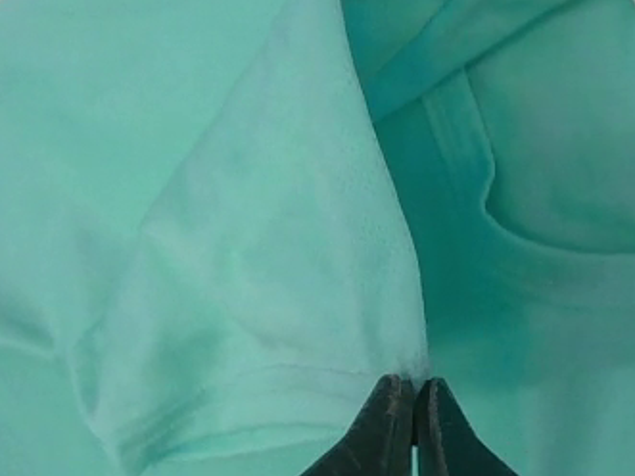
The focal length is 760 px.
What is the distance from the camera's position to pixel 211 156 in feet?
0.684

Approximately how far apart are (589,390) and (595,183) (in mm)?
58

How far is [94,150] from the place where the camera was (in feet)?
0.866

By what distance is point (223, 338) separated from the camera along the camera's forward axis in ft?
0.737

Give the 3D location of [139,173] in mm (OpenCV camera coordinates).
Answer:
(-57, -20, 258)

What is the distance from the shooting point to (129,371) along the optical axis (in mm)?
242

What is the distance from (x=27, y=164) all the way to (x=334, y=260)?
0.141 m

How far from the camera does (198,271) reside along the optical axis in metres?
0.216

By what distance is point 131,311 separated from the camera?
0.238m

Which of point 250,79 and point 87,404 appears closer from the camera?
point 250,79

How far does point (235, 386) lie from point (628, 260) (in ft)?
0.394

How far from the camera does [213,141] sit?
208 millimetres

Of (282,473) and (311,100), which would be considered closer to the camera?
(311,100)

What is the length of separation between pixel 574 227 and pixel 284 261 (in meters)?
0.078

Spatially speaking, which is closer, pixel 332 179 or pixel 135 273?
pixel 332 179

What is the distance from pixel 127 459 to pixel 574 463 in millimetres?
145

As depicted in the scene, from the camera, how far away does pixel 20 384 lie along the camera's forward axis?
29.8cm

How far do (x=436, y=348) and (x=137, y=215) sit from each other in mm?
108

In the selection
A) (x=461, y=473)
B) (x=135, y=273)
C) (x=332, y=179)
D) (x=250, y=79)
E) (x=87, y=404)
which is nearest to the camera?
(x=461, y=473)

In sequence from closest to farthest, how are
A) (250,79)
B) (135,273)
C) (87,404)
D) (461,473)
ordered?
(461,473) → (250,79) → (135,273) → (87,404)

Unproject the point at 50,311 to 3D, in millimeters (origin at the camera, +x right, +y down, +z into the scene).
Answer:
(-90, 26, 271)

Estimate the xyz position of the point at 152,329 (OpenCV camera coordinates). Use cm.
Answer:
(-4.9, 2.8, 23.3)

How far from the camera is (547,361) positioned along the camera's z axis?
8.11 inches
